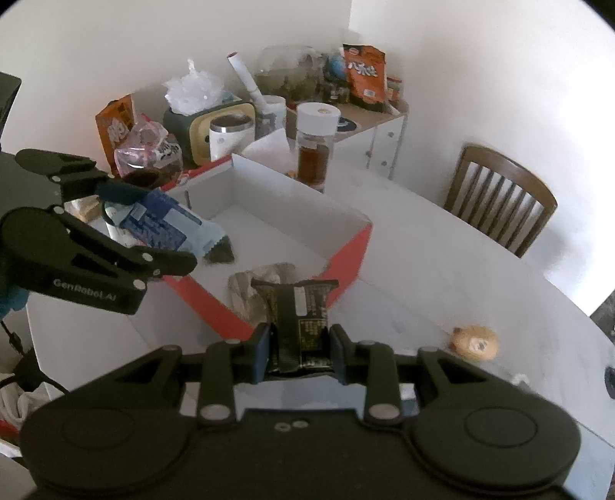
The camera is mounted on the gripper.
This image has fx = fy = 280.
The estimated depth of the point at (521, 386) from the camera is 0.264 metres.
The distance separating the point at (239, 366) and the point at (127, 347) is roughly 0.323 metres.
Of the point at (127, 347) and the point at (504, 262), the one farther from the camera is the point at (504, 262).
